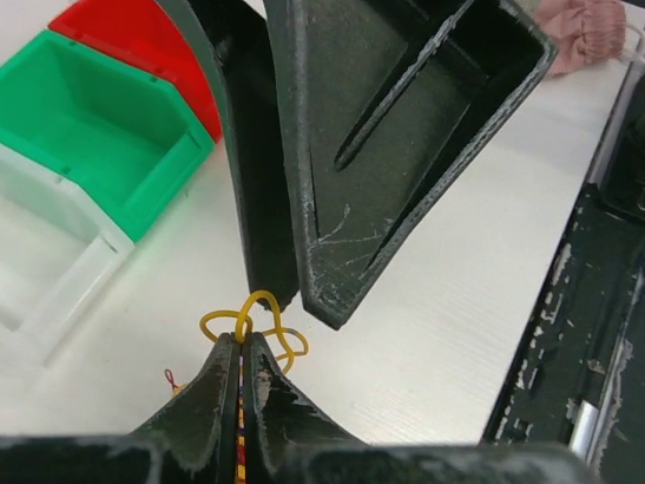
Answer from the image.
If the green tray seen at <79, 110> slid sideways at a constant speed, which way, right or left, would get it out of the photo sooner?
left

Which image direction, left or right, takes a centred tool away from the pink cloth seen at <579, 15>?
left

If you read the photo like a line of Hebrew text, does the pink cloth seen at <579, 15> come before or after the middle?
before

